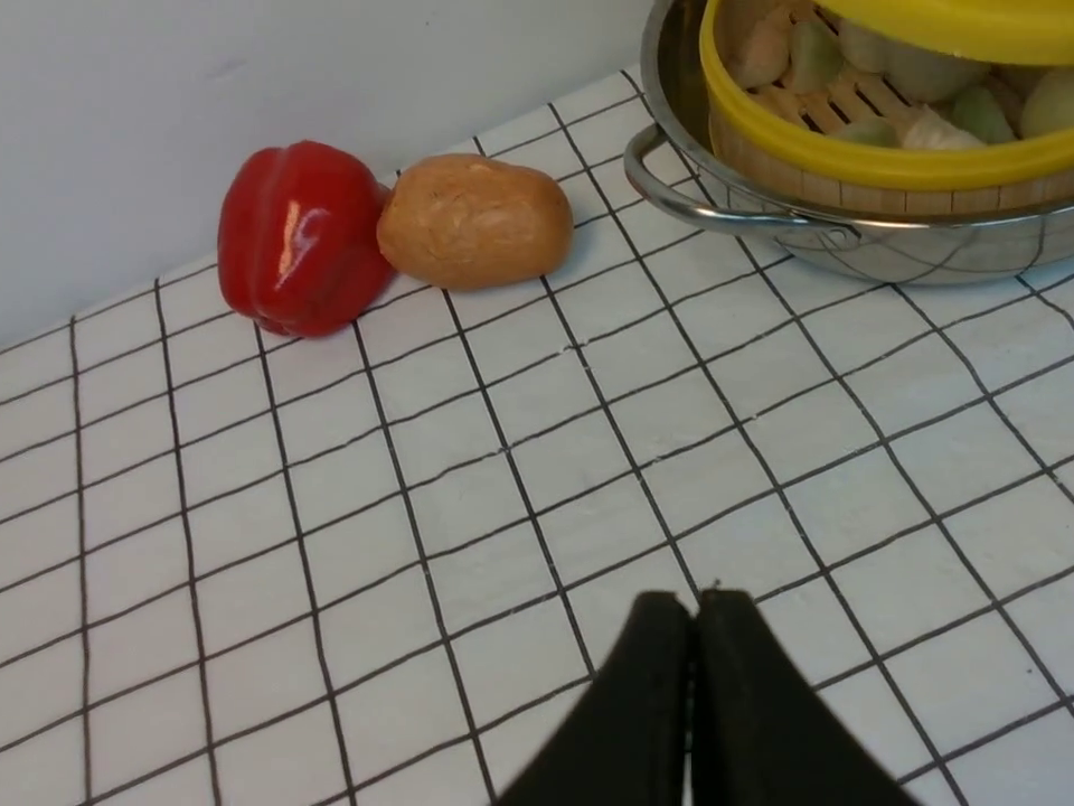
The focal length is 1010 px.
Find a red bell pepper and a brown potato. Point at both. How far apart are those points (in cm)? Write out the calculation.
Red bell pepper: at (295, 235), depth ≈ 46.2 cm
Brown potato: at (473, 222), depth ≈ 45.7 cm
Difference in the image plane ≈ 8.2 cm
Depth difference = 46.2 - 45.7 = 0.5 cm
Distance = √(difference in the image plane² + depth difference²) = √(8.2² + 0.5²) = 8.2 cm
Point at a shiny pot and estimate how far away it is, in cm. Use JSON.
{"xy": [955, 240], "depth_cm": 39.7}
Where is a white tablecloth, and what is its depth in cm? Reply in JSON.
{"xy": [842, 449], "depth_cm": 41.0}
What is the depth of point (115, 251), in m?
0.53
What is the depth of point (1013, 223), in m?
0.39
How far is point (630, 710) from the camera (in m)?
0.09
